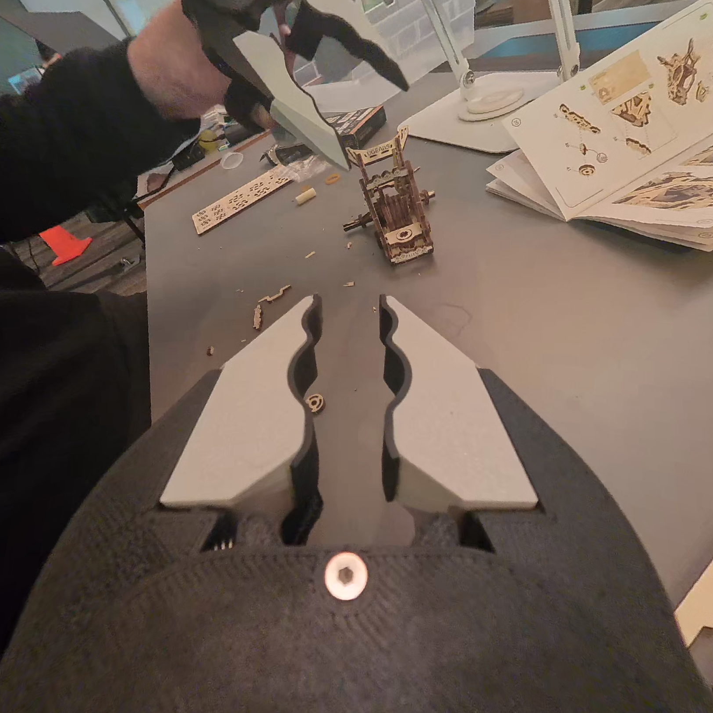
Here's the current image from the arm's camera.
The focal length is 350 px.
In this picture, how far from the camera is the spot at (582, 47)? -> roughly 43.3 centimeters
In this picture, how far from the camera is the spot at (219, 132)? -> roughly 79.2 centimeters
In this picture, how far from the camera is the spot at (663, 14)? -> roughly 41.0 centimeters
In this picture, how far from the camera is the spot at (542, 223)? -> roughly 25.6 centimeters
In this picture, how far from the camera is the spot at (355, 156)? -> roughly 24.5 centimeters
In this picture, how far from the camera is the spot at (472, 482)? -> roughly 6.9 centimeters
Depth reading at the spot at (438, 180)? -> roughly 34.9 centimeters
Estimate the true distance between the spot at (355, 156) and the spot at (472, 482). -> roughly 24.5 centimeters
